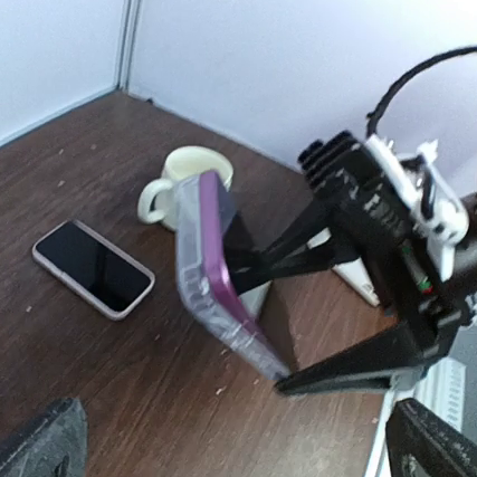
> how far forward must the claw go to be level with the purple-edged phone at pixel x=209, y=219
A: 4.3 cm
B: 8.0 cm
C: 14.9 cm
B
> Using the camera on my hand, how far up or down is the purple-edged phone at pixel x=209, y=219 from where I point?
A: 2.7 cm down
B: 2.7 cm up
B
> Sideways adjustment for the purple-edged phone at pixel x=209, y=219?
1.2 cm to the left.
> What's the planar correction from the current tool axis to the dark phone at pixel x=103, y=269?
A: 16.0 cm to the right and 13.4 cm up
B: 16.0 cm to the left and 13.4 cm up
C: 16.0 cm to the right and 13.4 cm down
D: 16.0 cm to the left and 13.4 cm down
D
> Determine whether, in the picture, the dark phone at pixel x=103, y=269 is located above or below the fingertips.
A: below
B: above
B
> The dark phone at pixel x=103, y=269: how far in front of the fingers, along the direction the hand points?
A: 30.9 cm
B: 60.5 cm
A
